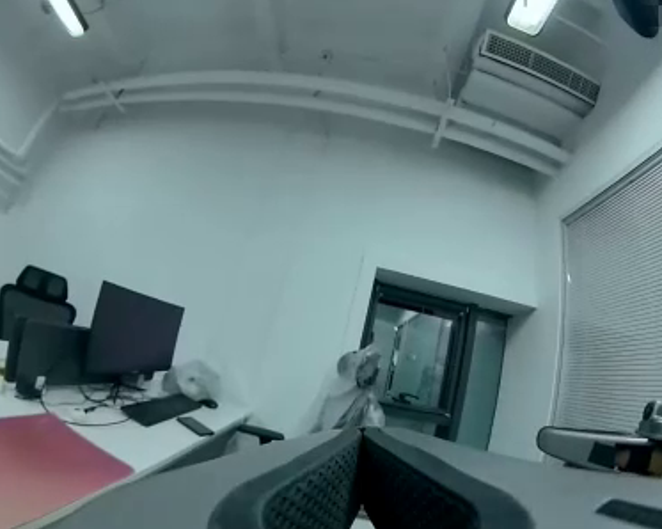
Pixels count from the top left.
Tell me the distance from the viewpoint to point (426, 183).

1.91 m

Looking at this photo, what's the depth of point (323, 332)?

1.57 m

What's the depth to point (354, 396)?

0.97 m

